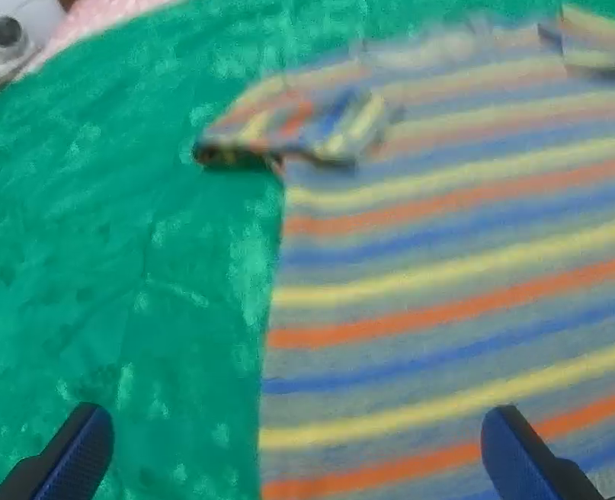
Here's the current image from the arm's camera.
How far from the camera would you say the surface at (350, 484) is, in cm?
19.1
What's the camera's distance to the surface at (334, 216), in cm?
30.3
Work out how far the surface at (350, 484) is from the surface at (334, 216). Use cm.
16.9
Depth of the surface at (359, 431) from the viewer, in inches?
8.1
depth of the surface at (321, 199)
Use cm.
31.6
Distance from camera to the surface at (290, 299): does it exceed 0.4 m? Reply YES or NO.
NO.
